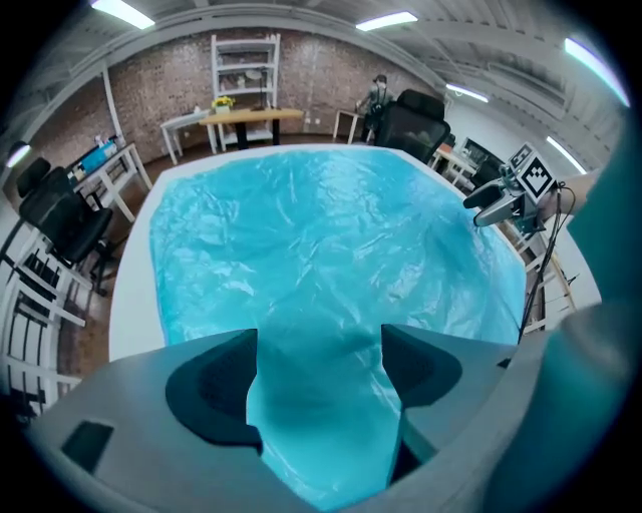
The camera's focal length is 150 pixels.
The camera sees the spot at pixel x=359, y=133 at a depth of 134 inches.
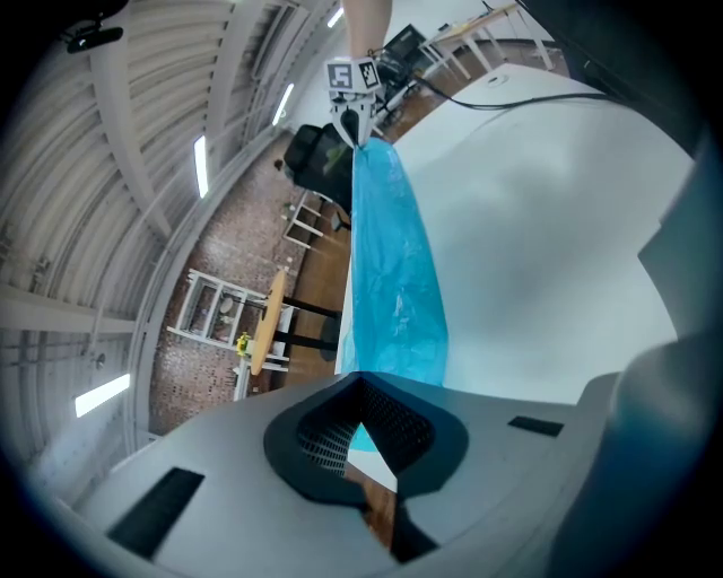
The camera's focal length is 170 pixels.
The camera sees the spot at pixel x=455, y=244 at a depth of 8 inches.
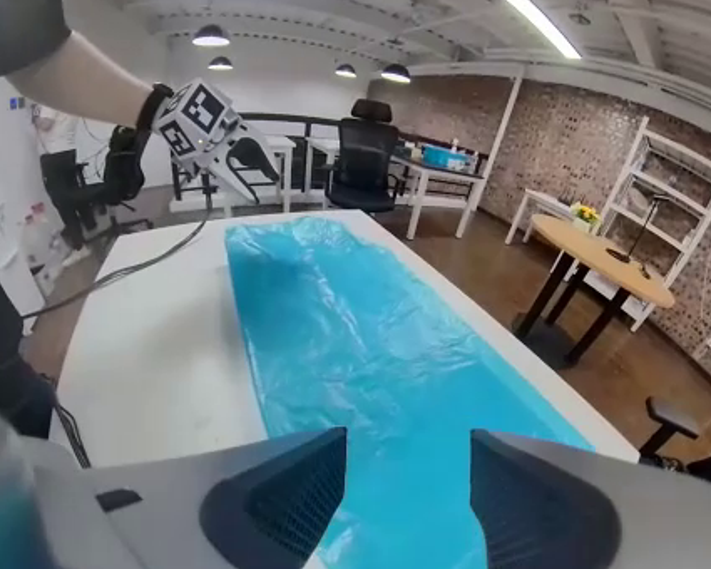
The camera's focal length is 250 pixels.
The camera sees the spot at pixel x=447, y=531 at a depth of 5 inches.
